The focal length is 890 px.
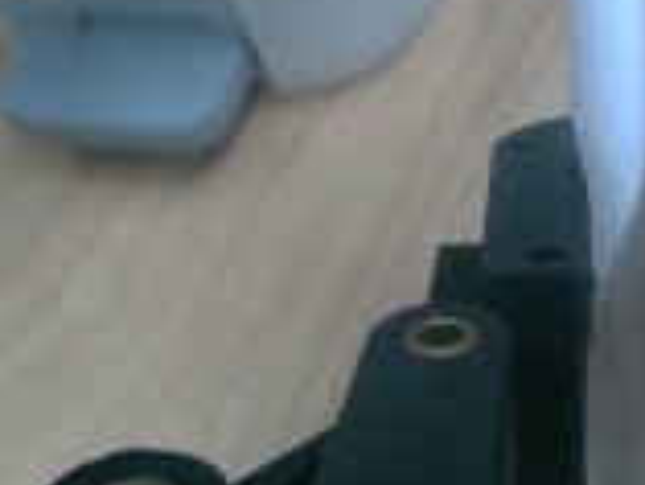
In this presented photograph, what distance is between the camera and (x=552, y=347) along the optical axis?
0.079 m

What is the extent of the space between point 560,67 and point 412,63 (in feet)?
0.157

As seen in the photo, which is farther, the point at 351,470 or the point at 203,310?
the point at 203,310

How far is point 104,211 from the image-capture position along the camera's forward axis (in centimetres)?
28.4

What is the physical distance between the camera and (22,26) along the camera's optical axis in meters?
0.285

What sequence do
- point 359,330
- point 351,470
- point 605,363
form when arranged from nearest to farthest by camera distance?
point 351,470 < point 605,363 < point 359,330

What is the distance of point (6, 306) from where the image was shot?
10.83 inches

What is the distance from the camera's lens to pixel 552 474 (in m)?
0.083

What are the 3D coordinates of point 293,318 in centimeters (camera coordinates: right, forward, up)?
(-0.6, 25.3, -2.0)

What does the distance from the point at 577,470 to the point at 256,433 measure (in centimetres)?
16.3

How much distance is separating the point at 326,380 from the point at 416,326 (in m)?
0.168

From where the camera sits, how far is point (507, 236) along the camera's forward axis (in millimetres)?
83

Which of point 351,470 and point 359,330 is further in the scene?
point 359,330

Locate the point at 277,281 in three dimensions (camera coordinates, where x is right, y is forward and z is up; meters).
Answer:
(-0.011, 0.260, -0.011)

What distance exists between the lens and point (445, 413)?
2.58 inches

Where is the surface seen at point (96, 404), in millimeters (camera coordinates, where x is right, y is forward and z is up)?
(-56, 254, -41)

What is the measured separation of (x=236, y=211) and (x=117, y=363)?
0.171 ft

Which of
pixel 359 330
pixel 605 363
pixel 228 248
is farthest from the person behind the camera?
pixel 228 248

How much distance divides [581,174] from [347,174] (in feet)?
0.578

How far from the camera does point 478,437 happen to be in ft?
0.205

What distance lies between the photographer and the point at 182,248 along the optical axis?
271 millimetres

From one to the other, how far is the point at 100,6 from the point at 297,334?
0.370 feet

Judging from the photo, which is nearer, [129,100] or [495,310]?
[495,310]
